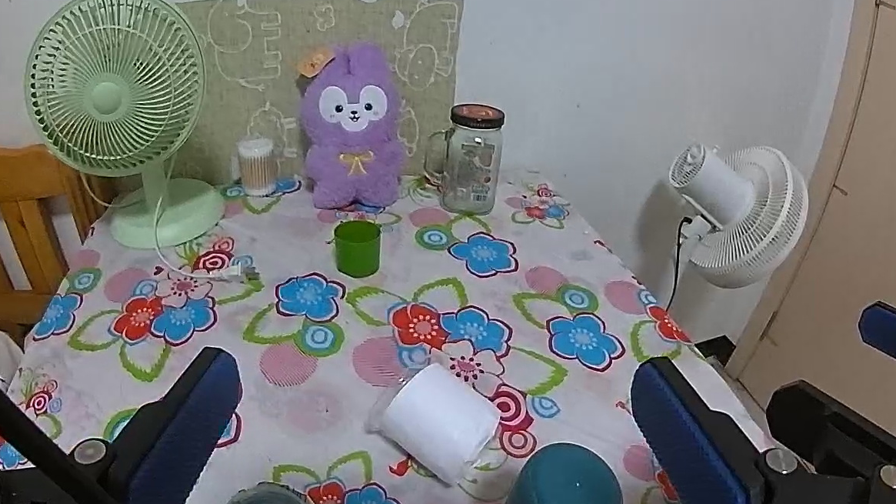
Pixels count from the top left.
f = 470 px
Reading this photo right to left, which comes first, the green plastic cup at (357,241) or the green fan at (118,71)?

The green plastic cup.

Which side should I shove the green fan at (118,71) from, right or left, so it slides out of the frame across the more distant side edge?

Left.

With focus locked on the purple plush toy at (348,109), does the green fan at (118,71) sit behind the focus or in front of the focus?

In front of the focus.

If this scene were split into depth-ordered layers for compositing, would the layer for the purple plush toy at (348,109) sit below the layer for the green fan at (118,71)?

Yes.

